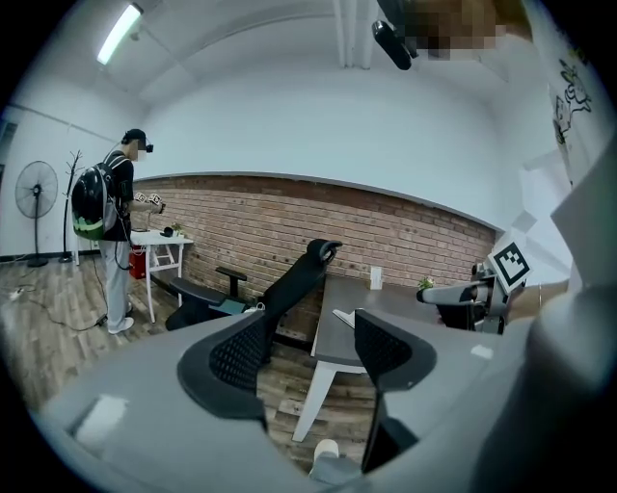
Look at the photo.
Is the surface at (385, 159) further back in the scene than the surface at (386, 240)? True or false?
false
Is the surface at (395, 256) further back in the scene than the surface at (211, 271)? True or false?
false
Is the surface at (391, 207) further back in the scene than the surface at (256, 227)? True or false?
false
Depth of the surface at (244, 142) from the viewer?
approximately 1.012 metres
